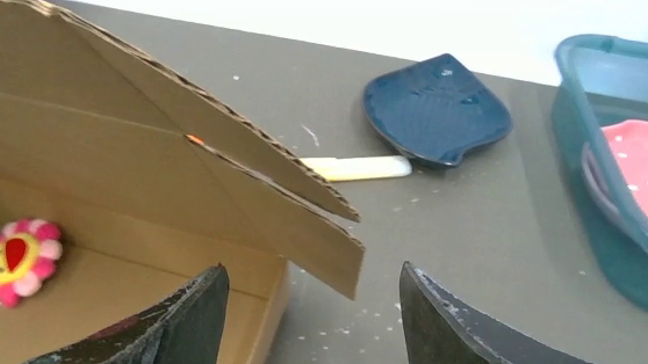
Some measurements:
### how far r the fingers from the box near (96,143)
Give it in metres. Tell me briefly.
The separation between the fingertips and the box near (96,143) measures 0.134m.

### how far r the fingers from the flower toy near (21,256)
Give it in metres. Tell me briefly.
The separation between the fingertips and the flower toy near (21,256) measures 0.272m.

